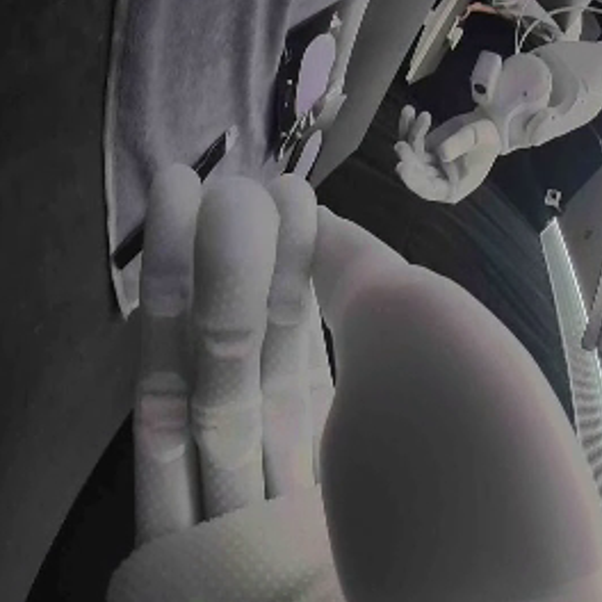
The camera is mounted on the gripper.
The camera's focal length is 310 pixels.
[request] What's the camera's distance to the point at [591, 190] (feet)?
[reply] 5.2 ft.
[request] how far the point at [591, 190] from the point at [505, 181]
(Unit: feet)
[reply] 2.4 ft.
[request] how far away is the point at [379, 126] from the camera in this shot
(Unit: feet)
[reply] 5.5 ft.
[request] Find out if the point at [174, 83] is farther than 1.3 ft from the camera
[reply] No.
[request] Figure out whether the point at [370, 197] or the point at [236, 64] is nearer the camera.
[reply] The point at [236, 64].
[request] distance from camera to the point at [505, 181] (feet)?
[reply] 6.4 ft.
